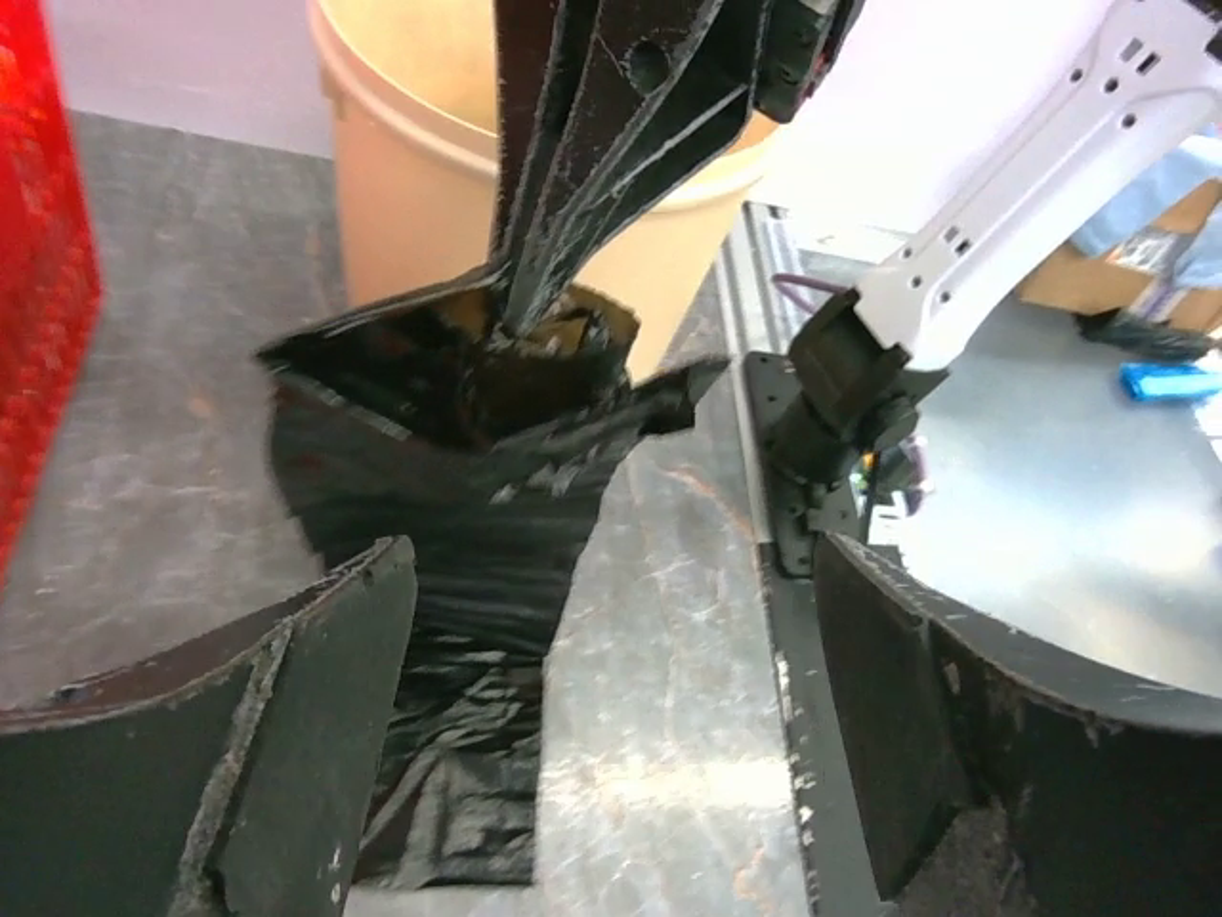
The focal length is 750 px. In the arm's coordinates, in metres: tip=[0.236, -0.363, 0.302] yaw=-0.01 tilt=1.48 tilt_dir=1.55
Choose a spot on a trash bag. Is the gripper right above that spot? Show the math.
Trash bag: pixel (461, 438)
Where the gripper would land: (501, 821)
Error right in the picture ~ -0.033 m
Error up in the picture ~ 0.041 m
Picture right, in the arm's axes = (cos(yaw), sin(yaw)) = (cos(-0.01), sin(-0.01)) = (1.000, -0.010)
Picture up, in the arm's axes = (-sin(yaw), cos(yaw)) = (0.010, 1.000)
Move = error right * picture right + error up * picture up = -0.033 * (1.000, -0.010) + 0.041 * (0.010, 1.000) = (-0.033, 0.041) m
New position = tip + move = (0.236, -0.363) + (-0.033, 0.041) = (0.203, -0.322) m
Length of the move = sqrt((-0.033)**2 + 0.041**2) = 0.053 m
Lined up (within 0.02 m)? 0.053 >= 0.02, so no
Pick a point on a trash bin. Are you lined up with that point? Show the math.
Trash bin: pixel (409, 65)
Where the gripper would land: (501, 821)
Error right in the picture ~ -0.103 m
Error up in the picture ~ 0.378 m
Picture right, in the arm's axes = (cos(yaw), sin(yaw)) = (cos(-0.01), sin(-0.01)) = (1.000, -0.010)
Picture up, in the arm's axes = (-sin(yaw), cos(yaw)) = (0.010, 1.000)
Move = error right * picture right + error up * picture up = -0.103 * (1.000, -0.010) + 0.378 * (0.010, 1.000) = (-0.099, 0.379) m
New position = tip + move = (0.236, -0.363) + (-0.099, 0.379) = (0.137, 0.016) m
Length of the move = sqrt((-0.099)**2 + 0.379**2) = 0.392 m
Lined up (within 0.02 m)? 0.392 >= 0.02, so no
